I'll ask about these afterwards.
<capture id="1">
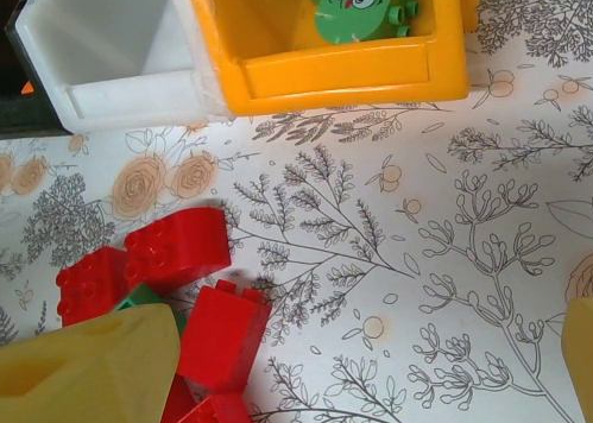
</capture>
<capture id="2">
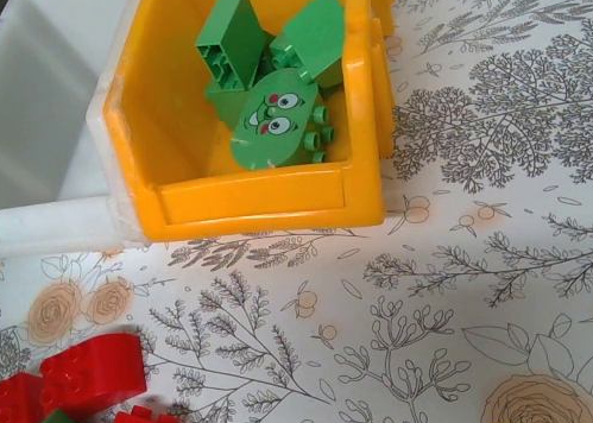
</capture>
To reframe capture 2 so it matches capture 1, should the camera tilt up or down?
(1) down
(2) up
(1)
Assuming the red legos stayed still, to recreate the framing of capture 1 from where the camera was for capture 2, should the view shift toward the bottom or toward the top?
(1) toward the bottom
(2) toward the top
(1)
